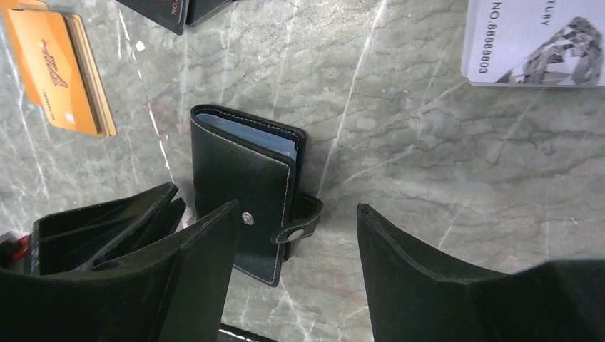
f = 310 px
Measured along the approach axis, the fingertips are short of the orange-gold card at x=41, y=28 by 129 millimetres.
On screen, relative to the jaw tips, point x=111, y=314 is lower.
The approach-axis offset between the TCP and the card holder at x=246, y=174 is 28 millimetres.
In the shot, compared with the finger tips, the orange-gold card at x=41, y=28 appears higher.
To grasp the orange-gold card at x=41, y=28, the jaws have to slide left.
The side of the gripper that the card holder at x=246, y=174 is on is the left.
